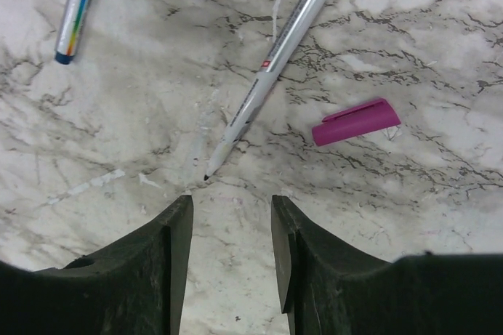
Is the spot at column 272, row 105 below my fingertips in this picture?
no

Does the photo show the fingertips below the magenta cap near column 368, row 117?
yes

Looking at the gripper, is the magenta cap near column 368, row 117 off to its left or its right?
right

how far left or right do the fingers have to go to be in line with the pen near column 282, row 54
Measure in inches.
1 inch right

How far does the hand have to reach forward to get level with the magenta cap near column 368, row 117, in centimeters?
3 centimeters

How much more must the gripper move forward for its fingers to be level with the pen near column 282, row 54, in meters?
0.06 meters

